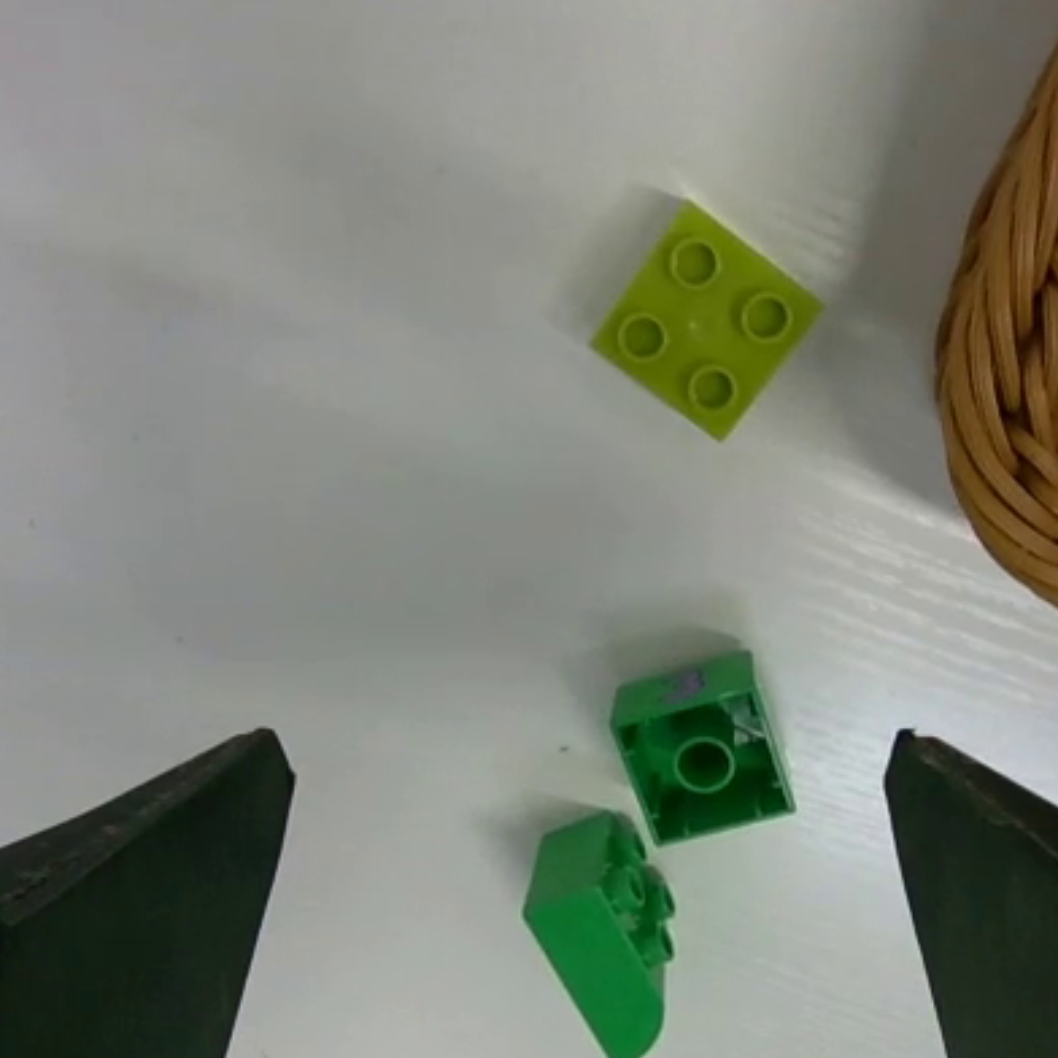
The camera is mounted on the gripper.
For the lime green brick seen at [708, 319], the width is 3.0 cm.
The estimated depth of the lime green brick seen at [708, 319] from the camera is 19.6 cm.
